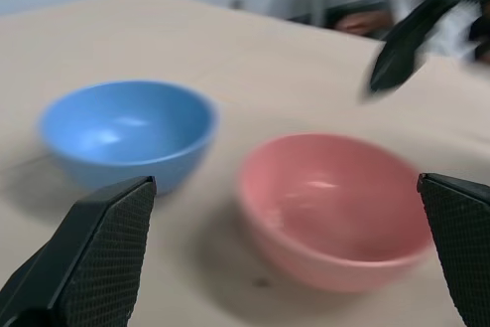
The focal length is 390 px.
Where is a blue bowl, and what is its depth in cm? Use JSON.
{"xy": [128, 126], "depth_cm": 36.0}
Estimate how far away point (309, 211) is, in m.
0.299
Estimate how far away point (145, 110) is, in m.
0.362
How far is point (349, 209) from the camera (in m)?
0.295
